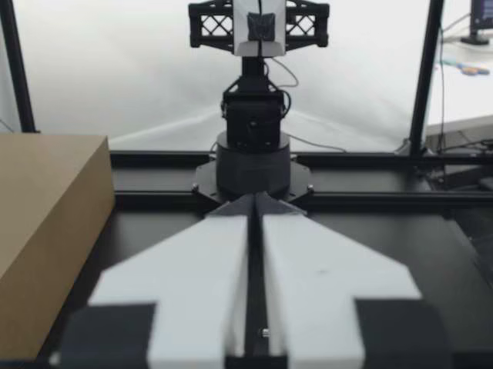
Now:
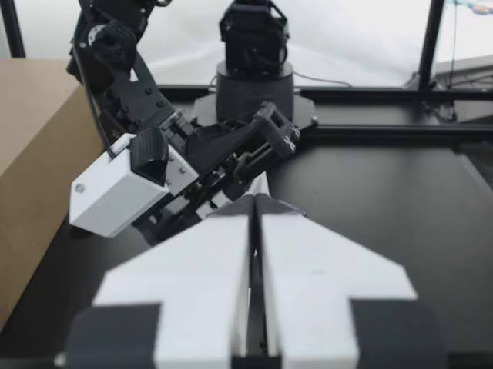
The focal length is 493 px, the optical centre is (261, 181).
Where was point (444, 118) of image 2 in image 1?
[434, 182]
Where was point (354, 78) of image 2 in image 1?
[349, 144]
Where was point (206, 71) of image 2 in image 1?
[207, 135]
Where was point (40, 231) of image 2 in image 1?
[48, 307]
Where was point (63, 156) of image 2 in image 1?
[71, 231]
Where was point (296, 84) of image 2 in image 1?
[292, 149]
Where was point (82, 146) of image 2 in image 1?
[89, 219]
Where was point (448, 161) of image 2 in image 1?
[439, 228]
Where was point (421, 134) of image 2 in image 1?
[413, 201]
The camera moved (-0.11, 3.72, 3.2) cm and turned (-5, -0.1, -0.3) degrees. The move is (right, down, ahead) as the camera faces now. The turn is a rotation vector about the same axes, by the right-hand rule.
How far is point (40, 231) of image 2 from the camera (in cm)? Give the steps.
Match in image 1: (48, 307)
Lens distortion: small
With the camera's turn undone = (48, 307) rotated by (5, 0.1, 0.3) degrees = (52, 261)
Disparity in y = 261 - 231 = 30 px
Pixels from centre = 261 - 181 = 80 px
Depth = (focal length * move down - pixels from centre * move ahead) / disparity = (493 * 3.72 - 80 * 3.2) / 30 = (1833.96 - 256) / 30 = 1577.96 / 30 = 52.6 cm
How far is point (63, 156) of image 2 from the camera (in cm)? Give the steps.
Match in image 1: (71, 231)
Lens distortion: small
With the camera's turn undone = (71, 231) rotated by (5, 0.1, 0.3) degrees = (73, 187)
Disparity in y = 187 - 156 = 31 px
Pixels from centre = 187 - 181 = 6 px
Depth = (focal length * move down - pixels from centre * move ahead) / disparity = (493 * 3.72 - 6 * 3.2) / 31 = (1833.96 - 19.2) / 31 = 1814.76 / 31 = 58.5 cm
